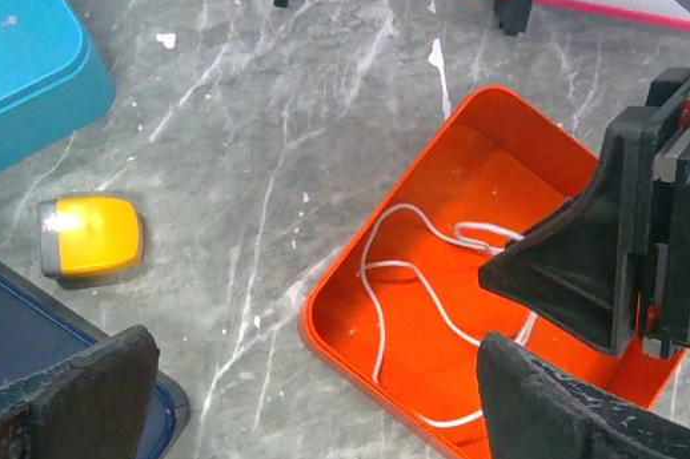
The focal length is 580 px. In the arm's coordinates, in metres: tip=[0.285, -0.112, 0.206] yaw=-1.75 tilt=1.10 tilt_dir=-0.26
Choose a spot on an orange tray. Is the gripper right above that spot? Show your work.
Orange tray: at (502, 165)
Spot straight below the gripper: (278, 367)
Error right in the picture ≈ 0.144 m
Error up in the picture ≈ 0.133 m
Picture right, in the arm's axes = (cos(yaw), sin(yaw)) = (cos(-1.75), sin(-1.75)) = (-0.178, -0.984)
Picture up, in the arm's axes = (-sin(yaw), cos(yaw)) = (0.984, -0.178)
Move = error right × picture right + error up × picture up = 0.144 × (-0.178, -0.984) + 0.133 × (0.984, -0.178) = (0.105, -0.165) m
New position = tip + move = (0.285, -0.112) + (0.105, -0.165) = (0.390, -0.277) m
Length of the move = √(0.105² + (-0.165)²) = 0.196 m
Lined up (within 0.02 m)? 0.196 ≥ 0.02, so no
